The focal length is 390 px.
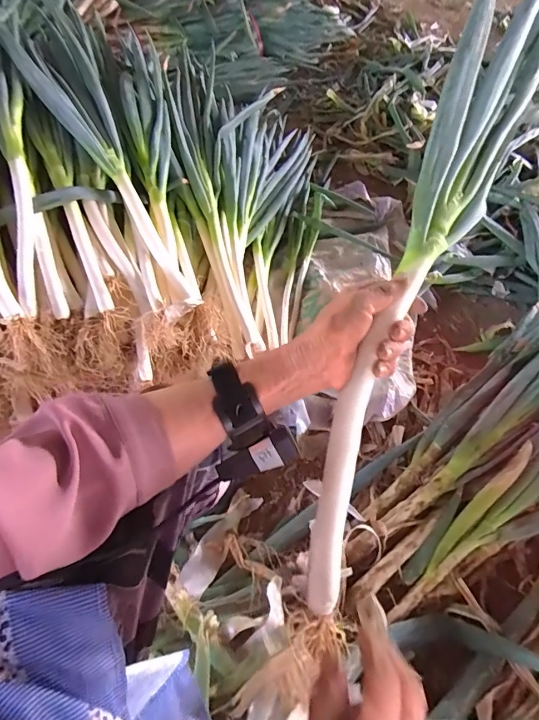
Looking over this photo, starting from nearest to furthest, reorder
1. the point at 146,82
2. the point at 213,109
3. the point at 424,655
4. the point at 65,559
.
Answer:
1. the point at 65,559
2. the point at 424,655
3. the point at 146,82
4. the point at 213,109

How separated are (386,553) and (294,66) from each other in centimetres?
170.1

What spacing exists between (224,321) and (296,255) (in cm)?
30.3

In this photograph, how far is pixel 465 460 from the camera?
0.722m

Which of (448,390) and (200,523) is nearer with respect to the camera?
(200,523)

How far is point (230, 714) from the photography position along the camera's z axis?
1.806ft

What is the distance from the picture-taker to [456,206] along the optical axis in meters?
0.372

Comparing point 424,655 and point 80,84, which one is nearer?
point 424,655

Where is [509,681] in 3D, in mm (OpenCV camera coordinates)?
(346, 455, 587)

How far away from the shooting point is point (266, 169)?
106.9cm

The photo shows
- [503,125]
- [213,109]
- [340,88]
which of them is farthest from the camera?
[340,88]

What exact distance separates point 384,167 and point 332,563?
4.056 ft

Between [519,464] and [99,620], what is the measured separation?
2.227ft

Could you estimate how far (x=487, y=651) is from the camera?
0.626 m

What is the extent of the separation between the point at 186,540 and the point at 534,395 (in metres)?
0.699

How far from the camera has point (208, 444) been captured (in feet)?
1.108

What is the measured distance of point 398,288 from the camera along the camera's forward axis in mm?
339

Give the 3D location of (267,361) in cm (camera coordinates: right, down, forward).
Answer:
(0.0, -0.1, 33.7)

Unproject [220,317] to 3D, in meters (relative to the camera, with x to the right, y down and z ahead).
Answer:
(-0.103, -0.096, 0.843)

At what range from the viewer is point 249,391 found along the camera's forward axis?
33.2cm

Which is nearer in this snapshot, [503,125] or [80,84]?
[503,125]

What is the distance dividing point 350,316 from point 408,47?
1.844m

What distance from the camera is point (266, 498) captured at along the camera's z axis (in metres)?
0.768
